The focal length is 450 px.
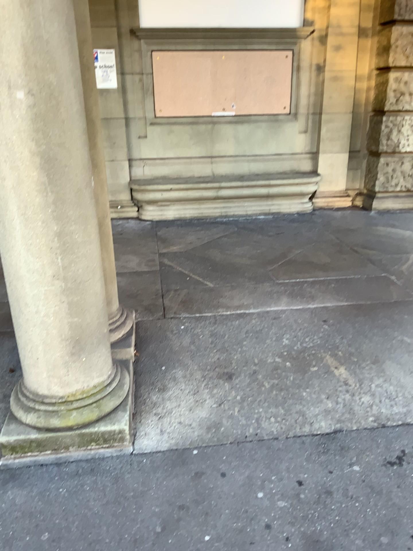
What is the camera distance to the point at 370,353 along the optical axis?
9.04 feet

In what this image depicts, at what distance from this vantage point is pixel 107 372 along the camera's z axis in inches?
85.0

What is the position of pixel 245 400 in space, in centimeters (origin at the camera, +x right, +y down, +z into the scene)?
(21, 69, 238)

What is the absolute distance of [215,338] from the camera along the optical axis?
296 centimetres

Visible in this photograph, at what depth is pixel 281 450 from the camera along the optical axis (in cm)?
205

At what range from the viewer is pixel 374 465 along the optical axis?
1.96m

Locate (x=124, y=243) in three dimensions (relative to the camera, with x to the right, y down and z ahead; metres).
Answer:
(-0.86, -0.28, 4.83)

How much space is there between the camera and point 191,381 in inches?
99.9

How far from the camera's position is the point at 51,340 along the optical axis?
6.41ft

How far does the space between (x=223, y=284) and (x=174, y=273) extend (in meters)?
0.50

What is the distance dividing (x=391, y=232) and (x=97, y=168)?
394 cm

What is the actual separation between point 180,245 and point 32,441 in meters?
2.92

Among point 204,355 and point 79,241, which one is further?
point 204,355

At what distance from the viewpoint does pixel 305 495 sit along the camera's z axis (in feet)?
5.98

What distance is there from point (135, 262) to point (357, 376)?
2.40 m

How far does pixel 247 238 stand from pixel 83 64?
11.0 ft

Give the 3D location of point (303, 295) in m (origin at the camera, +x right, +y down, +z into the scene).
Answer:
(0.76, 0.20, 3.54)

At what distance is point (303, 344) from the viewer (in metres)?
2.88

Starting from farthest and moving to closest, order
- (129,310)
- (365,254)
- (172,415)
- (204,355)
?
(365,254), (129,310), (204,355), (172,415)

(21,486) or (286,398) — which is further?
(286,398)

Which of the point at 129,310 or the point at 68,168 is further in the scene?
the point at 129,310

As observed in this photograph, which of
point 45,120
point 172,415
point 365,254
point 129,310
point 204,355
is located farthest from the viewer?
point 365,254

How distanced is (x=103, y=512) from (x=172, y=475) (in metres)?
0.31
